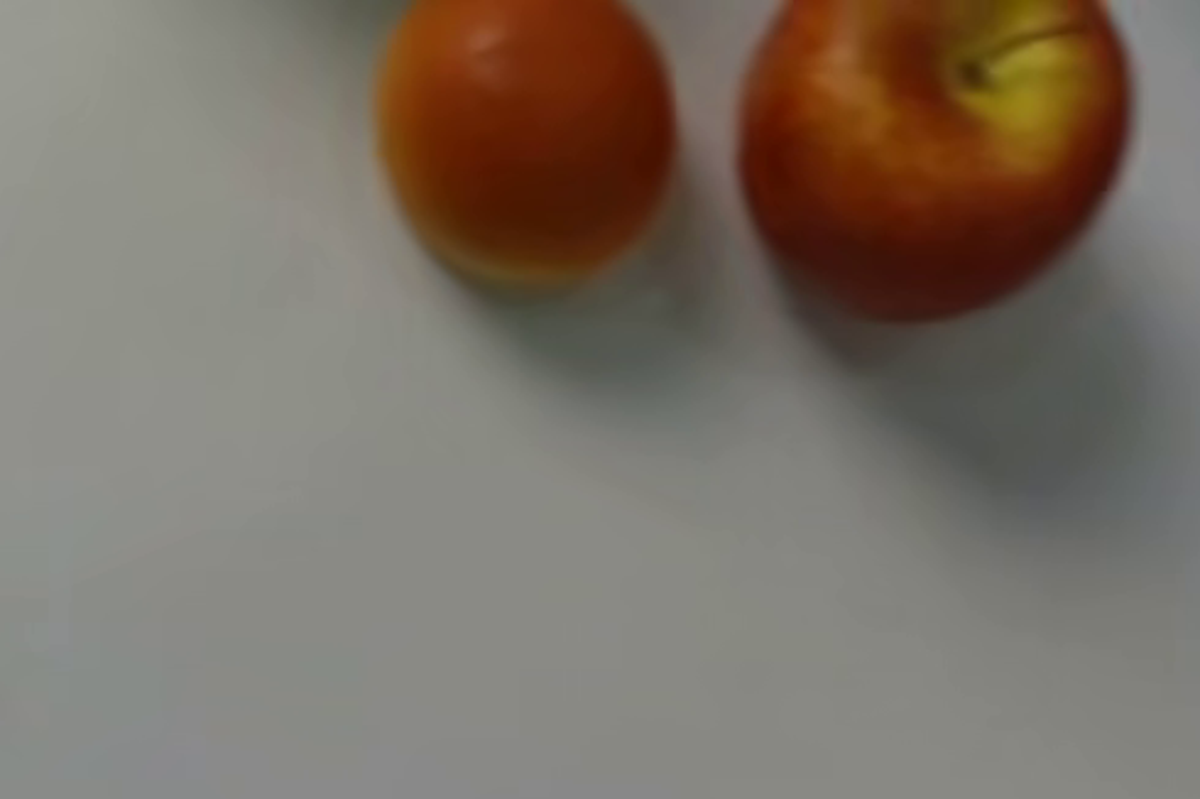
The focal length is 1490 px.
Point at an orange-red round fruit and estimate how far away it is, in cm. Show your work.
Position in the image: (525, 123)
Endpoints: (378, 140), (677, 140)
Apparent span = 677 - 378 = 299 px
Real span ≈ 6.1 cm
Depth = focal length * real span / apparent span = 1490 * 6.1 / 299 = 30.4 cm
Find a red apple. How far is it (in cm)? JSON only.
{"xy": [934, 140], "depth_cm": 29.3}
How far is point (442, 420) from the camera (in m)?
0.346
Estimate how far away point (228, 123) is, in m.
0.338
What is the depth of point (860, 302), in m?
0.320
